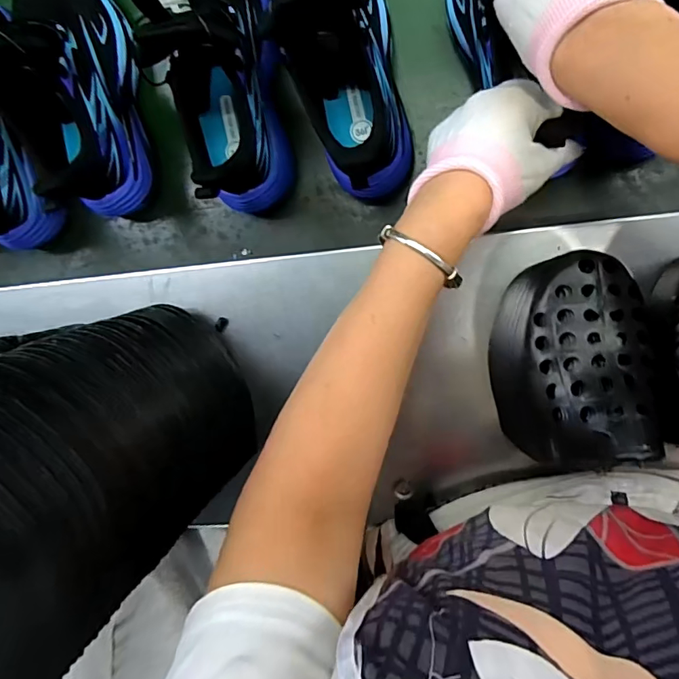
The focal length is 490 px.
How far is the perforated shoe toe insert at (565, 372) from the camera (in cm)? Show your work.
Endpoints: (580, 249), (580, 468)
Actual size ≈ 12.9 cm
Apparent size = 468 - 249 = 219 px
Depth = focal length · actual size / apparent size = 490 · 12.9 / 219 = 28.9 cm
